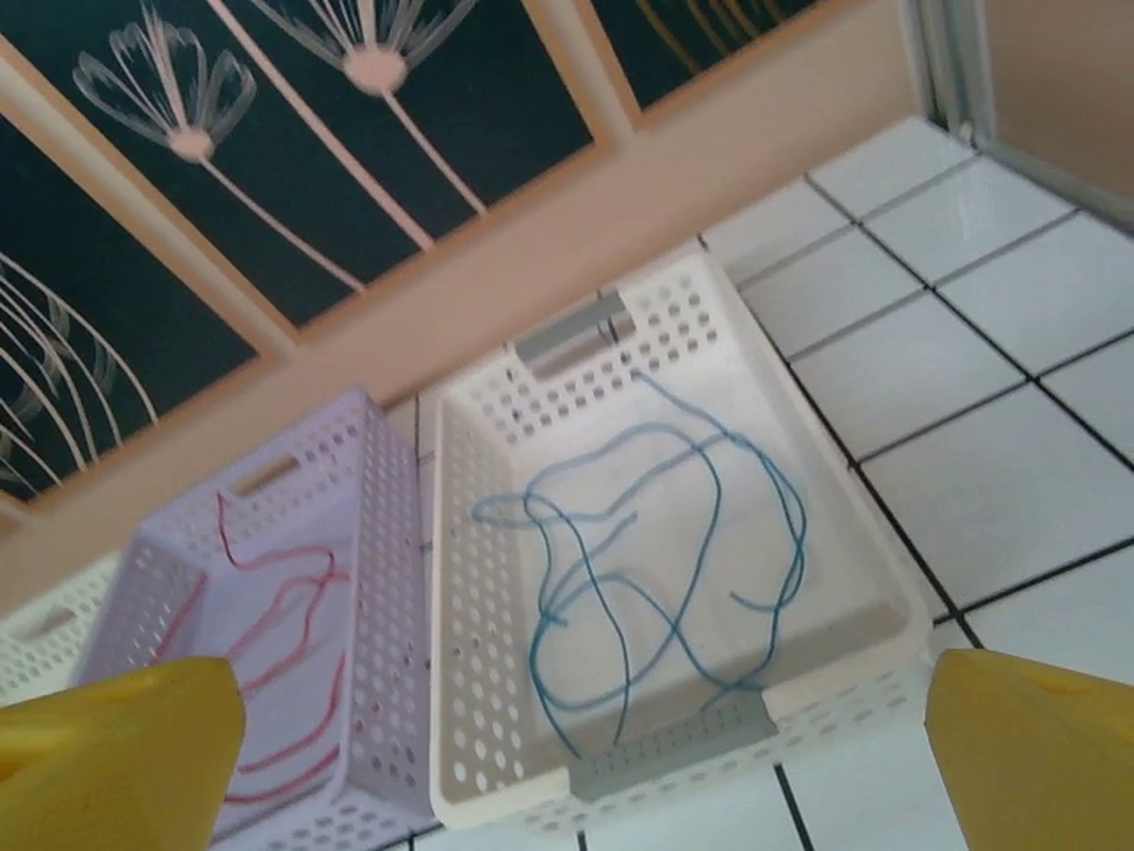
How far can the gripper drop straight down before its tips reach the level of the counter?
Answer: 24.5 cm
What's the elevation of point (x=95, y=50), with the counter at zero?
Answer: 34.5 cm
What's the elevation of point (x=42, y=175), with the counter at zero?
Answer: 30.9 cm
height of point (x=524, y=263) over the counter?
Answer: 5.0 cm
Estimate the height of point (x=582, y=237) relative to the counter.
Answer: 4.4 cm
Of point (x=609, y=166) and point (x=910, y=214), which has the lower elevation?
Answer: Point (x=910, y=214)
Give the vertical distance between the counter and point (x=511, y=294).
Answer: 3.1 cm
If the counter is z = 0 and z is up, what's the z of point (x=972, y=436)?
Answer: 0.0 cm
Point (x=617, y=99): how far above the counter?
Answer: 12.9 cm
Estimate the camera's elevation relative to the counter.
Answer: 32.6 cm
